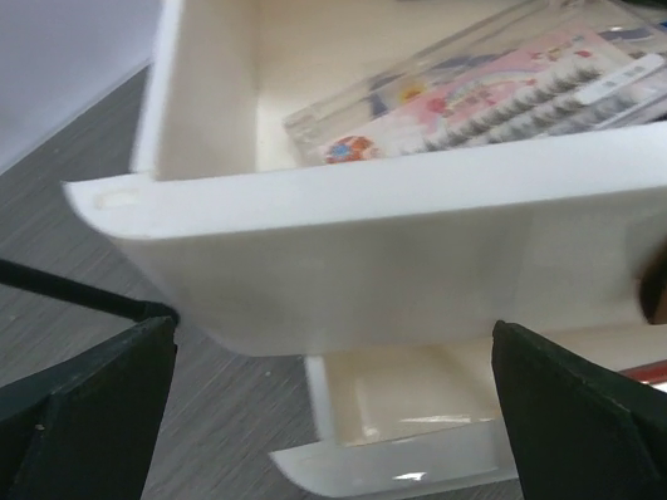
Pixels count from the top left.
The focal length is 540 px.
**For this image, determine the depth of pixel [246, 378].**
326 millimeters.

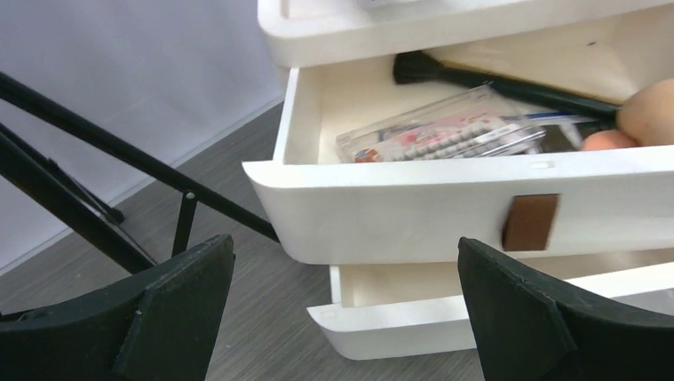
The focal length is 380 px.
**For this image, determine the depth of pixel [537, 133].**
243 millimeters.

